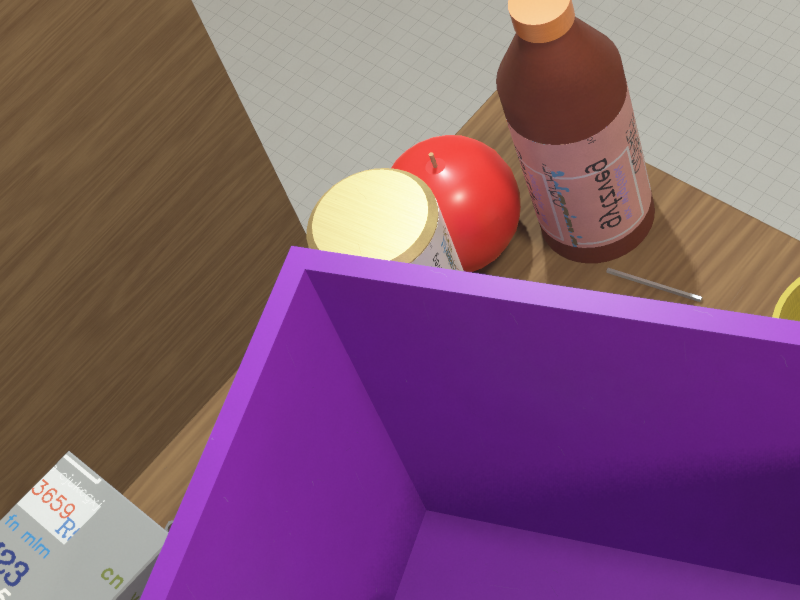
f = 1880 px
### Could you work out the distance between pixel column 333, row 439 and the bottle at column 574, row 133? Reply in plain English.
The real-world distance between pixel column 333, row 439 and the bottle at column 574, row 133 is approximately 20.5 centimeters.

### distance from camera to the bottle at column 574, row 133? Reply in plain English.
The bottle at column 574, row 133 appears at a camera distance of 92.2 centimeters.

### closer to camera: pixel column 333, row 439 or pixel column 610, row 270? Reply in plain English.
Between pixel column 333, row 439 and pixel column 610, row 270, the one closer to the camera is pixel column 333, row 439.

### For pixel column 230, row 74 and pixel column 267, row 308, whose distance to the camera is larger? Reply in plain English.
Between pixel column 230, row 74 and pixel column 267, row 308, the object deeper in the scene is pixel column 230, row 74.

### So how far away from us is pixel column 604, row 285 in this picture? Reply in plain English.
Pixel column 604, row 285 appears at a camera distance of 100.3 centimeters.

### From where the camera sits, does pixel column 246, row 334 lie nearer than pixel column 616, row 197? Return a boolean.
False

